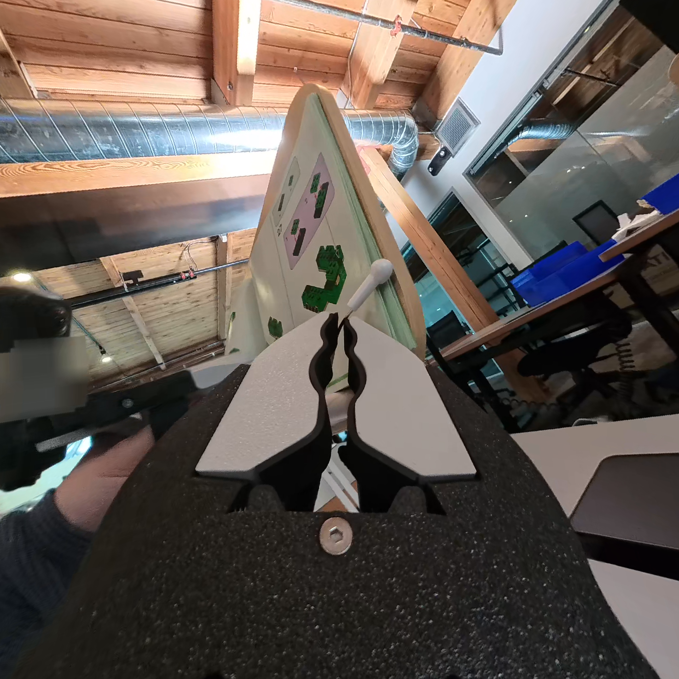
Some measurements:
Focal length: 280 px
Q: Looking at this photo, what's the depth of the wooden stand at x=360, y=178? Give it in meters. Tell me briefly.
A: The wooden stand at x=360, y=178 sits 0.15 m from the camera.
Q: Looking at this photo, what's the depth of the point at x=54, y=316? Give it in meters. Tell me briefly.
A: The point at x=54, y=316 sits 0.20 m from the camera.
Q: Looking at this photo, what's the depth of the point at x=211, y=93? Give it in meters. Tell me briefly.
A: The point at x=211, y=93 sits 2.26 m from the camera.
Q: Looking at this photo, what's the depth of the point at x=573, y=36? Give it in meters. Tell me briefly.
A: The point at x=573, y=36 sits 2.37 m from the camera.
Q: Looking at this photo, what's the depth of the point at x=235, y=65? Give it in meters. Tell me briefly.
A: The point at x=235, y=65 sits 1.89 m from the camera.
Q: Looking at this photo, what's the depth of the point at x=660, y=319? Give it in meters. Tell me briefly.
A: The point at x=660, y=319 sits 1.25 m from the camera.
Q: What is the true 3D distance from the wooden stand at x=360, y=178 to the point at x=54, y=316? Give it in meters. Use a full sentence.
A: The actual distance between the wooden stand at x=360, y=178 and the point at x=54, y=316 is close to 0.22 m.
Q: i need the depth for the point at x=140, y=325
Give it in meters. Use a full sentence.
A: From where the picture was taken, the point at x=140, y=325 is about 4.05 m away.
